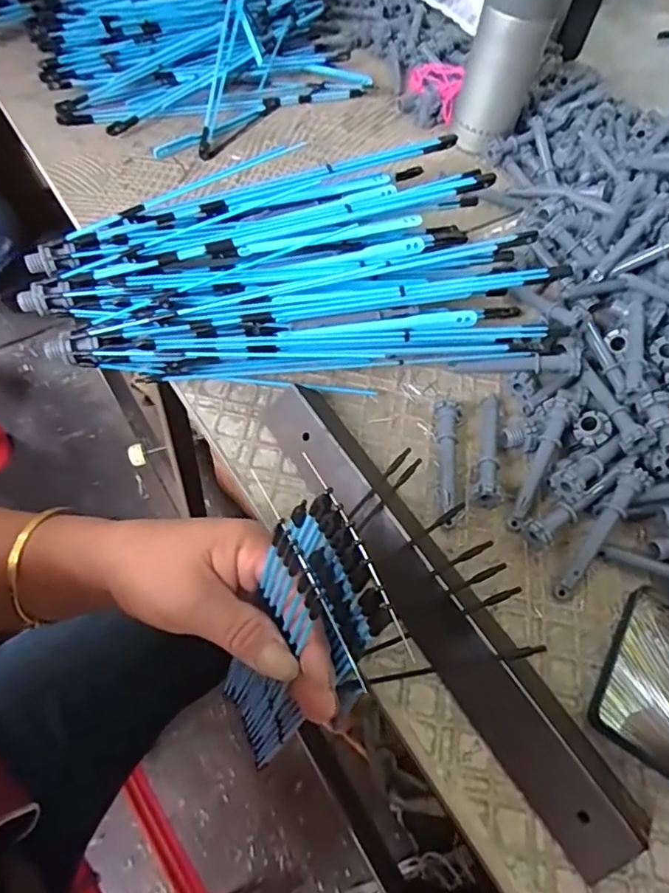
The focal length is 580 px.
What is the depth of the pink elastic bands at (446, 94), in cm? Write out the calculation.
Endpoints: (460, 65), (442, 123)
Actual size ≈ 6.9 cm
Size in the image = sqrt((460 - 442)^2 + (123 - 65)^2) = 61 px
Depth = focal length * actual size / size in the image = 580 * 6.9 / 61 = 65.6 cm
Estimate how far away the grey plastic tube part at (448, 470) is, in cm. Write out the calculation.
Endpoints: (446, 400), (446, 524)
Actual size ≈ 8.4 cm
Size in the image = 524 - 400 = 124 px
Depth = focal length * actual size / size in the image = 580 * 8.4 / 124 = 39.3 cm
